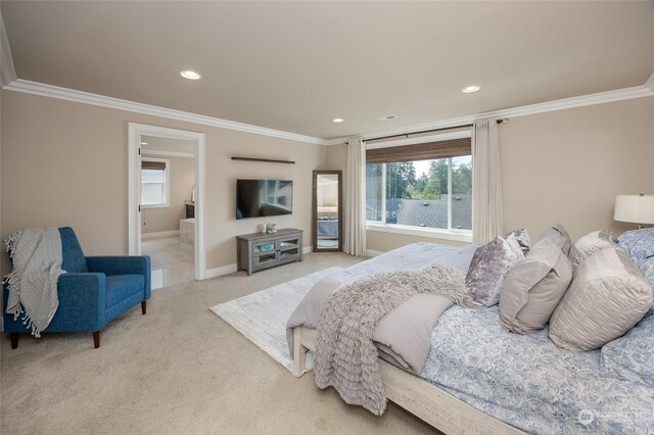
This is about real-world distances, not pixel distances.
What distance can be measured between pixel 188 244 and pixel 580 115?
751cm

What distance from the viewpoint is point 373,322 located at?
151cm

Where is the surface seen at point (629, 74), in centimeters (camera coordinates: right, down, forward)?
(284, -135, 261)

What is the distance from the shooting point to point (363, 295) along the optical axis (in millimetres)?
1680

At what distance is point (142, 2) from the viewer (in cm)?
163

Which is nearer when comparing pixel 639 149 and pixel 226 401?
pixel 226 401

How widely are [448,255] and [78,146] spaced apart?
13.6 feet

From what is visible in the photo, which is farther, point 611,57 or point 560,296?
point 611,57

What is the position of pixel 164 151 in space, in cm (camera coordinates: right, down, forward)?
(-440, -178, 751)

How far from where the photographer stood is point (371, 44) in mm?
2080

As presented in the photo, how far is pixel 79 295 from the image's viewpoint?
229cm

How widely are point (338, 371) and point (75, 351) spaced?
2.26 meters

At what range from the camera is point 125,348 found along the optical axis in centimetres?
236

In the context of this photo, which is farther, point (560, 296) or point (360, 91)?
point (360, 91)

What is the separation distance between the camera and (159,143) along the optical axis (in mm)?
6234

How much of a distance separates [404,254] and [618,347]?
1.74m

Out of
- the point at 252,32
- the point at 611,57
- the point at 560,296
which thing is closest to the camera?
the point at 560,296

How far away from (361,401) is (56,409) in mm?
1867

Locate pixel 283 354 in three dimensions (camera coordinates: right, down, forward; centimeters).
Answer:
(-36, 112, 228)

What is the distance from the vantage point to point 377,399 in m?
1.49

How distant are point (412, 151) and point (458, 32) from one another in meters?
3.02

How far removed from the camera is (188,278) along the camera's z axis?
14.1ft

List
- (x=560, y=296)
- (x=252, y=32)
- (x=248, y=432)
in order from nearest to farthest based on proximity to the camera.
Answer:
(x=560, y=296)
(x=248, y=432)
(x=252, y=32)
